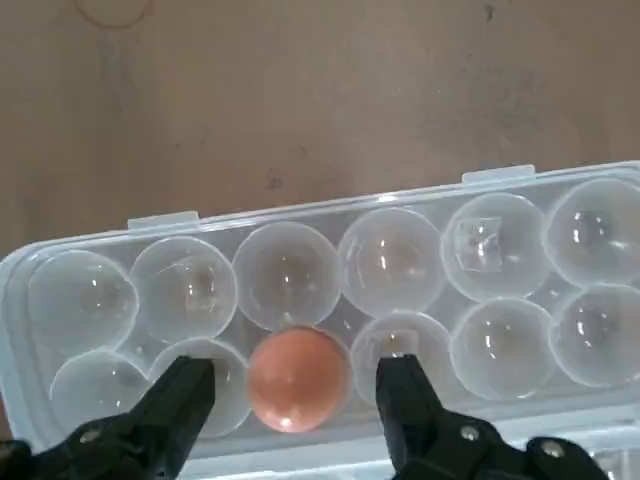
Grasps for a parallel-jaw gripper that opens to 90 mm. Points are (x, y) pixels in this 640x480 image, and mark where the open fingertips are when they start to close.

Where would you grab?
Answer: [[225, 362], [371, 378]]

